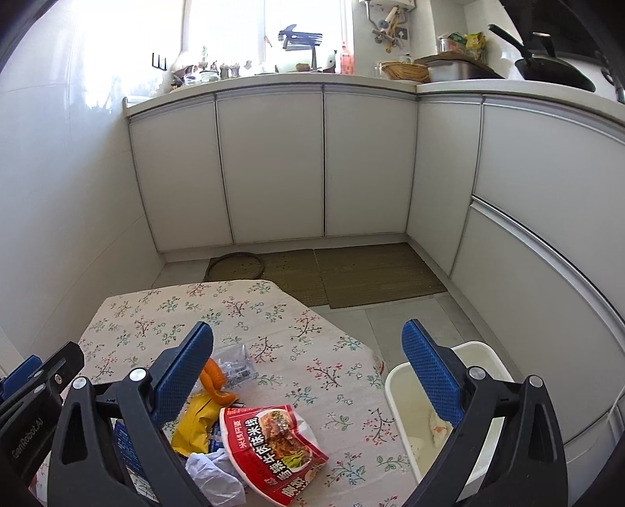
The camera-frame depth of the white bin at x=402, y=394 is 36 centimetres.
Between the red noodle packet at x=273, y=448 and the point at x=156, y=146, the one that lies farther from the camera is the point at x=156, y=146.
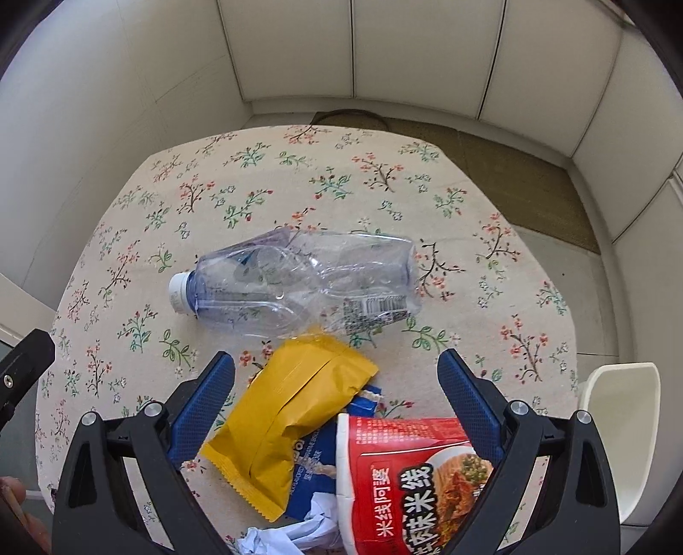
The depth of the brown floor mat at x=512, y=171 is 62 centimetres.
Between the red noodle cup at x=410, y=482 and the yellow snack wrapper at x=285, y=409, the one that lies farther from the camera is the yellow snack wrapper.
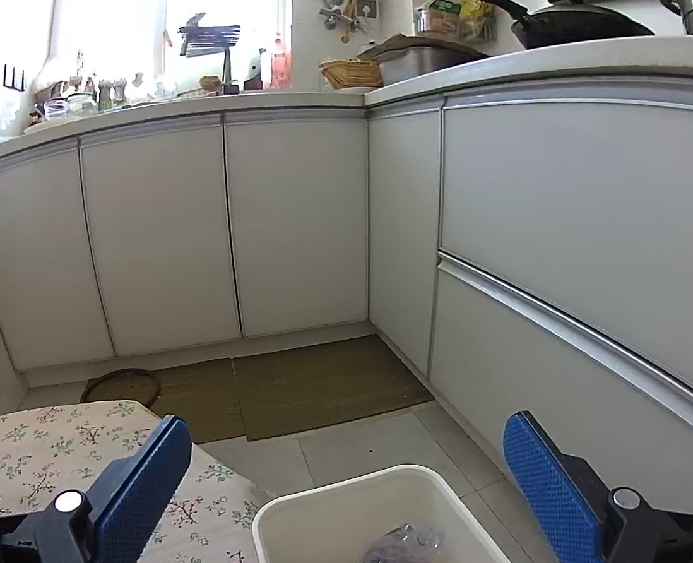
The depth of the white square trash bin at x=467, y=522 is 34 centimetres.
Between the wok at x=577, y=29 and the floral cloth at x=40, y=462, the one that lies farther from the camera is the wok.
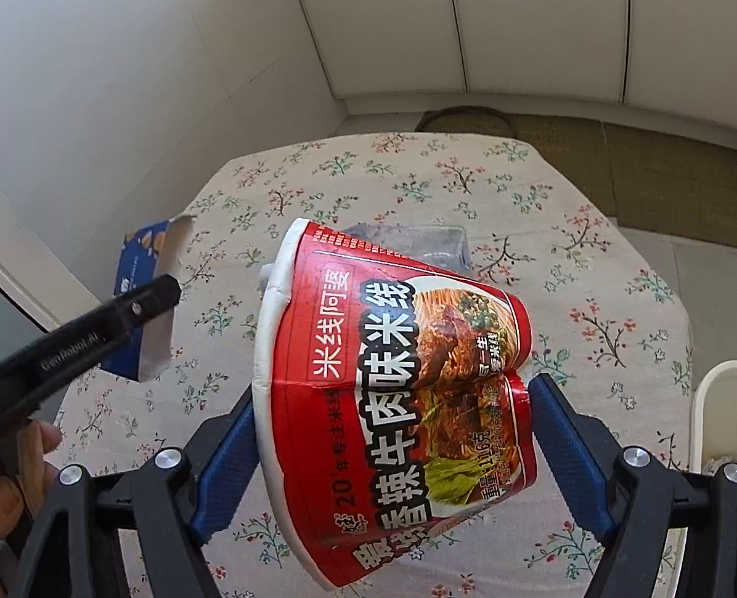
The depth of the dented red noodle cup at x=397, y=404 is 10 centimetres.
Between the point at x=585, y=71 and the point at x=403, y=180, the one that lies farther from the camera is the point at x=585, y=71.
